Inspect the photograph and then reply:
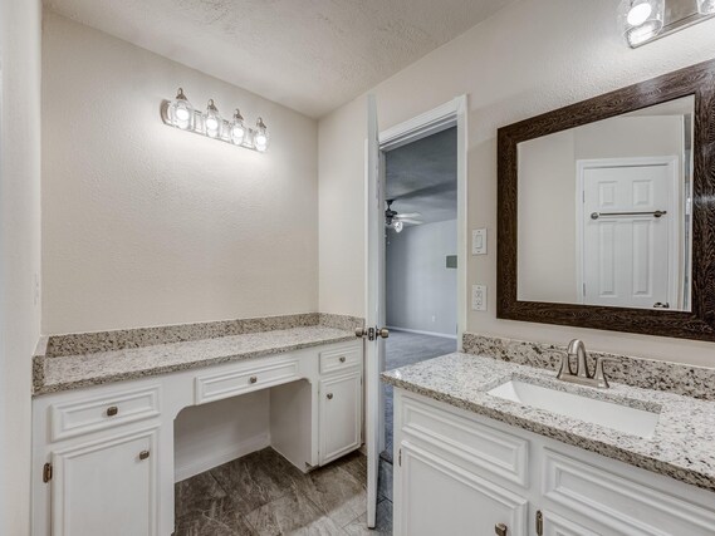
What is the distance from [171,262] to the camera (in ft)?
6.50

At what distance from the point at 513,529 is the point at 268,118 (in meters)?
2.47

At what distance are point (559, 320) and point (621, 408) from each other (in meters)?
0.37

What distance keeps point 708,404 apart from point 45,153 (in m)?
2.68

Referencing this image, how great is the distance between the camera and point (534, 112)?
4.72 ft

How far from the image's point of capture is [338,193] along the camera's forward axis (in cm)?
246

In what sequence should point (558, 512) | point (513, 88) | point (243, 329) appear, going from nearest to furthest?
point (558, 512) < point (513, 88) < point (243, 329)

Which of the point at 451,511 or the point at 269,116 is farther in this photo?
the point at 269,116

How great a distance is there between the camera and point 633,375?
1147 millimetres

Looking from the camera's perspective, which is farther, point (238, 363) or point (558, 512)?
point (238, 363)

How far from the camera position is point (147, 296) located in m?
1.90

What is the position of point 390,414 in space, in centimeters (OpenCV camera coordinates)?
(27, 118, 277)

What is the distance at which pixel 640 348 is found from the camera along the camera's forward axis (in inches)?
45.7

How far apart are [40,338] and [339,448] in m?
1.61

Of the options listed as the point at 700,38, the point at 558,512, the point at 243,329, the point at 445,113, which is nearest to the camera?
the point at 558,512

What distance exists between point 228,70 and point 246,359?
5.39 ft

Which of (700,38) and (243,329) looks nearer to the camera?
(700,38)

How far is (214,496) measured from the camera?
1.91 meters

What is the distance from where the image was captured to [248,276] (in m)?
2.28

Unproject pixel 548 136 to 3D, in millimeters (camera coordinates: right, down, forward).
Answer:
(788, -542, 1388)

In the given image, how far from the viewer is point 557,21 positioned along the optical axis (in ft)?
4.47

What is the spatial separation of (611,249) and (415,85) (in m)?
1.35

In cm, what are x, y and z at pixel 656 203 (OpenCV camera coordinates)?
(102, -22, 113)
